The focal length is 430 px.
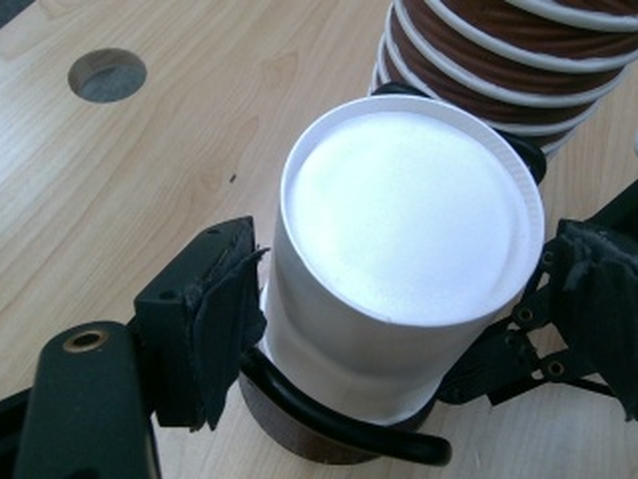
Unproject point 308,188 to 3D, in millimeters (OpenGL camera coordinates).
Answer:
(-2, 10, -89)

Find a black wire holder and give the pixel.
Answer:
(337, 424)

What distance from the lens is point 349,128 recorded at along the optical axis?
0.096 meters

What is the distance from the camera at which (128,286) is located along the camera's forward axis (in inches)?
9.68

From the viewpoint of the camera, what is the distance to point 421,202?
8.9cm

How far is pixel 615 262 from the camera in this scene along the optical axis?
0.073 meters

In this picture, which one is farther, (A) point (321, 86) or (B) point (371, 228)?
(A) point (321, 86)

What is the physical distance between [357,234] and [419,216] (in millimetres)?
14

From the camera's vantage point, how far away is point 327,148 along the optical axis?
0.306 ft

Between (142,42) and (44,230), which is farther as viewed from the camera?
(142,42)

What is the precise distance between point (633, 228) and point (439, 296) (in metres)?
0.095

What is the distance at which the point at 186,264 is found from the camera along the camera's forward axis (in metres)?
0.078

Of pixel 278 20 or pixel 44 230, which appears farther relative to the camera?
pixel 278 20

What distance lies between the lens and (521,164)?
9.1 cm

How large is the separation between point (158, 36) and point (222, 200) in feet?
0.484

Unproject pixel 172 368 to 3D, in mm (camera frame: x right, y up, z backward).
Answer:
(-23, -20, -70)

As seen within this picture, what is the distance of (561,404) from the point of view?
224mm
